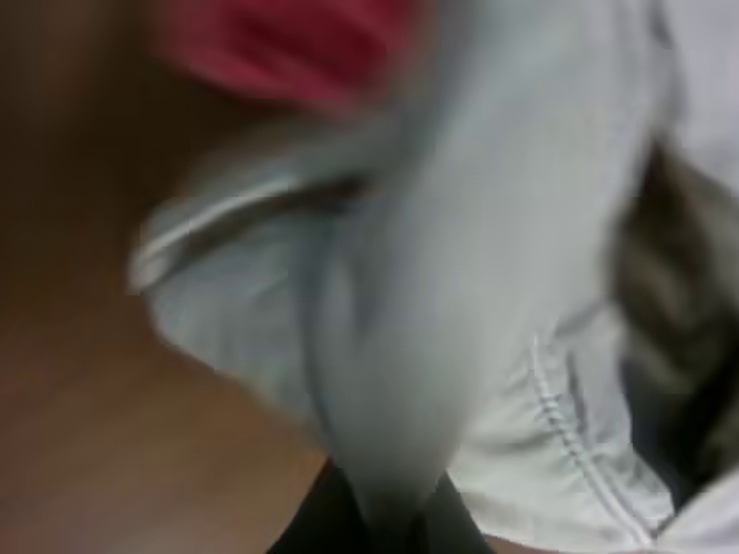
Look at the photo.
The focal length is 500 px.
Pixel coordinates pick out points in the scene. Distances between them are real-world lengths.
Query: how far apart the point at (56, 219) and the point at (211, 408)
A rough figure will do. Spell it out.
Result: Twelve centimetres.
Query: What distance separates the point at (199, 237) from the camera? A rough figure will do. Spell it out.
Result: Twenty-four centimetres.
Query: Where along the depth axis is the point at (253, 503), counting from the camera? A rough figure will do. Spell it out.
Result: Twenty-six centimetres.
Query: How far would I have to move to get from the point at (120, 425) to the point at (40, 310) in a straight line? A rough figure will do. Spell it out.
Result: Seven centimetres.
Query: Estimate the camera's range to the point at (40, 310). A rough figure will do. Spell it out.
Result: Twenty-five centimetres.
Query: What distance separates the point at (224, 93) from the camera? A rough figure will do. Spell it out.
Result: Twenty-three centimetres.
Query: Is the point at (120, 425) in excess of 39 centimetres from the lens?
Result: No.
Query: distance from camera to the point at (211, 408)? A rough figure will do. Spell it out.
Result: Twenty-five centimetres.
